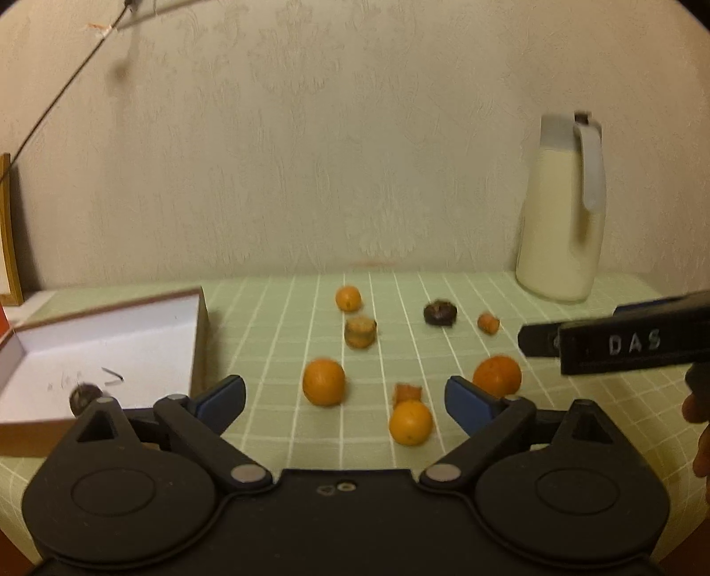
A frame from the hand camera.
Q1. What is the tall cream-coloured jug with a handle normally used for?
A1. Holding and pouring drinks

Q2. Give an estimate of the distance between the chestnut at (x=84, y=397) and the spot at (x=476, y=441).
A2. Best guess: 12.7 inches.

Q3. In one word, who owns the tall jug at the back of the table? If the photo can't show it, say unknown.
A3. Unknown

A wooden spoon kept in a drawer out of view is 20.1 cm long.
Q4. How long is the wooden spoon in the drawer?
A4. The wooden spoon is 20.1 cm long.

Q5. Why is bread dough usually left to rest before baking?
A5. So the yeast makes it rise

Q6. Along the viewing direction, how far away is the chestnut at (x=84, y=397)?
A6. Depth: 8.9 inches.

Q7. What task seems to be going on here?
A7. Sorting small items into a box

